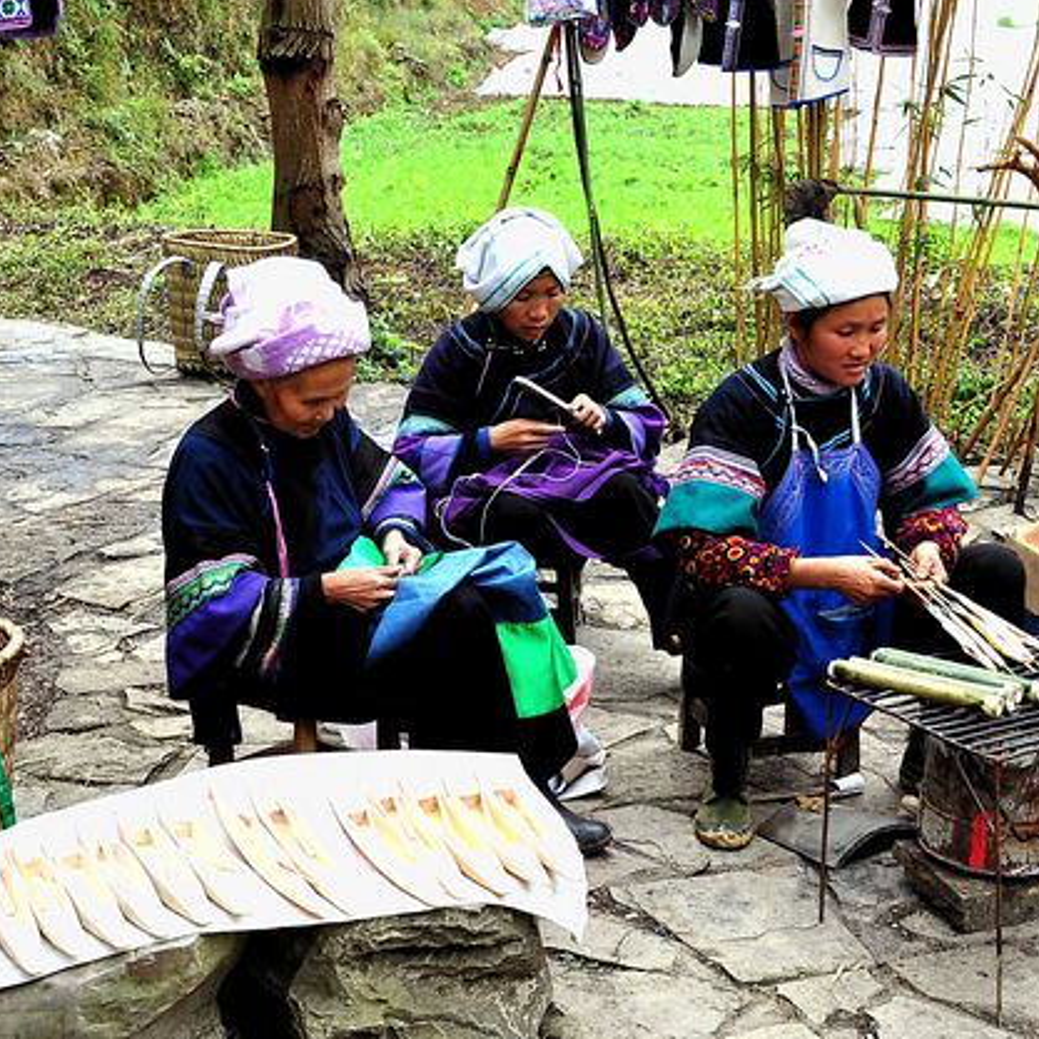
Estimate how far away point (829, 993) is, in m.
3.510
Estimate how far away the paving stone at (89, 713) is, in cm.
502.0
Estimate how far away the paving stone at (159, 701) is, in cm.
509.8
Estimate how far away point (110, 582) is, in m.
6.117
